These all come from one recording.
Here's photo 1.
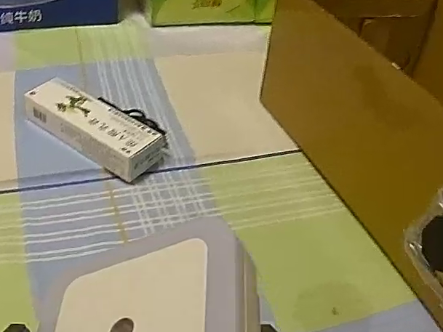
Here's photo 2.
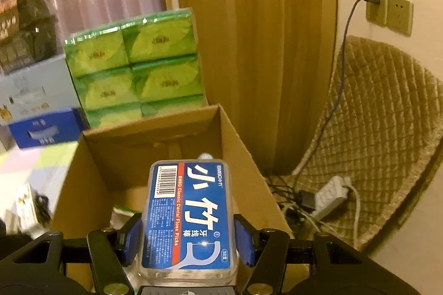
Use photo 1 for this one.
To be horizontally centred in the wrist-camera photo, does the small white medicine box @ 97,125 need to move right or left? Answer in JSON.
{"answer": "right"}
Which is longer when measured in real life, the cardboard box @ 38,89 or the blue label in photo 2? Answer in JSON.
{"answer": "cardboard box"}
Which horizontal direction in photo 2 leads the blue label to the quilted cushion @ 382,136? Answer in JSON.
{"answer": "right"}
